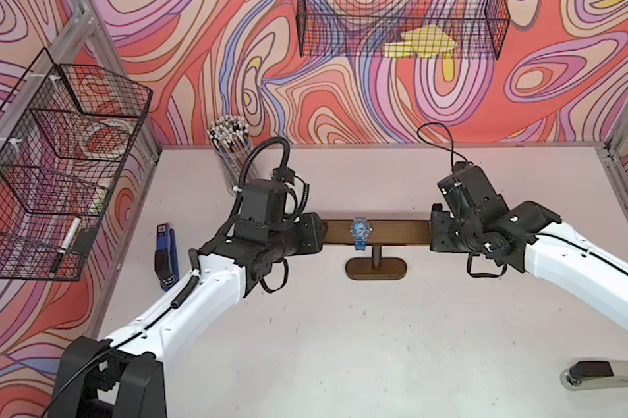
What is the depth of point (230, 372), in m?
0.87
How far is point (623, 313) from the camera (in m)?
0.50
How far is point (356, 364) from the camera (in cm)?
88.4
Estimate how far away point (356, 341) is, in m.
0.92
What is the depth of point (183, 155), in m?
1.24
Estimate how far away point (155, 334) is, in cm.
47.4
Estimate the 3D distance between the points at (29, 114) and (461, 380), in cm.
84.4
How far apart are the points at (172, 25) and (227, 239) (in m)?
0.59
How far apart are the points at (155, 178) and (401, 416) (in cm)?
79.4
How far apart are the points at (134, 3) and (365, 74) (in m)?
0.50
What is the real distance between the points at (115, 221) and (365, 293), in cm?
59.0
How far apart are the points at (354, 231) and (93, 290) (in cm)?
57.6
